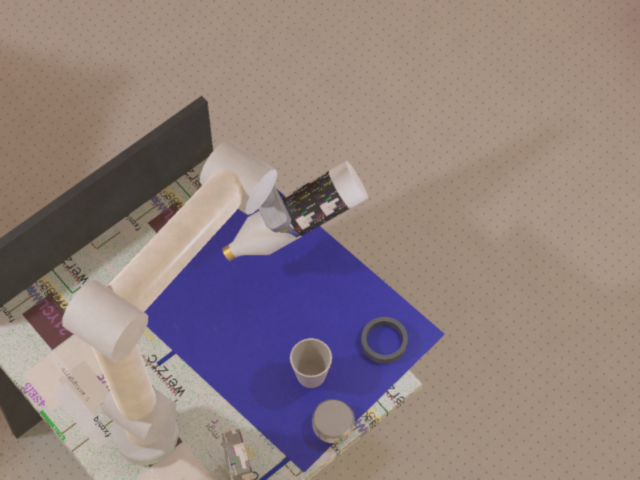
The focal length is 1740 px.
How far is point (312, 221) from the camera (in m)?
3.486
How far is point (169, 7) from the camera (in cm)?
475.8
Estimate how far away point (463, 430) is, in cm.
421.5
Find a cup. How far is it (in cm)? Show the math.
Location: (311, 362)
Edges: (301, 382), (317, 340)
Apparent span = √((317 - 301)² + (382 - 340)²) = 45 px
Real span ≈ 9.1 cm
Distance from the camera = focal length × real span / apparent span = 1740 × 9.1 / 45 = 351.9 cm
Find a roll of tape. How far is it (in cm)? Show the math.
Location: (389, 323)
Edges: (361, 340), (407, 340)
Apparent span = 407 - 361 = 46 px
Real span ≈ 9.5 cm
Distance from the camera = focal length × real span / apparent span = 1740 × 9.5 / 46 = 359.3 cm
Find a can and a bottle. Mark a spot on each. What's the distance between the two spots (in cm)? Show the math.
Can: pixel (333, 421), depth ≈ 348.7 cm
Bottle: pixel (302, 212), depth ≈ 347.6 cm
Difference across the image ≈ 42.4 cm
Depth difference = 348.7 - 347.6 = 1.1 cm
Total distance = √(difference across the image² + depth difference²) = √(42.4² + 1.1²) = 42.4 cm
